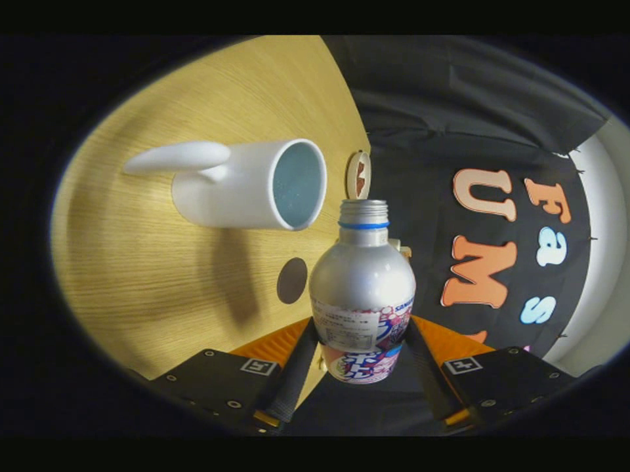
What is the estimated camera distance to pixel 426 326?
0.111 metres

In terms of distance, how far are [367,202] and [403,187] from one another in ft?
2.375

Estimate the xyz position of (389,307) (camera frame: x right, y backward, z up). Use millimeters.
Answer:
(39, -102, -45)

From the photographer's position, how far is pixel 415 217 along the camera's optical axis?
2.332 feet

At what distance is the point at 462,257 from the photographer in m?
0.632

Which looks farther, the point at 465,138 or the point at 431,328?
the point at 465,138

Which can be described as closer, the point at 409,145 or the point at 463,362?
the point at 463,362

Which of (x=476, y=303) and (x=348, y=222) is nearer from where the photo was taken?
(x=348, y=222)

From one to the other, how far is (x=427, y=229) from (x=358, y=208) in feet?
2.289

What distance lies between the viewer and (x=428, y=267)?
68.1 cm

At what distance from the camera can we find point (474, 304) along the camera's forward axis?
58.8cm

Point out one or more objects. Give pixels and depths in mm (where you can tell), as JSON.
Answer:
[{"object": "light wood-grain desk", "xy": [146, 275]}, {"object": "white cup", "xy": [244, 183]}, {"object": "bottle", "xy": [362, 289], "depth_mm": 103}, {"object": "small round wooden coaster", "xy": [358, 175]}]

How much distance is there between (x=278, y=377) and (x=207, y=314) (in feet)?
0.439

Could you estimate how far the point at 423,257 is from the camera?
0.691 metres

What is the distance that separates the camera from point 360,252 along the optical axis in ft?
0.365

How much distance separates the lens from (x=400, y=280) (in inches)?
4.18

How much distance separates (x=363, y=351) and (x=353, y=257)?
0.070m

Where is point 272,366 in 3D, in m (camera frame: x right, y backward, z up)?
(-0.022, -0.075, -0.065)
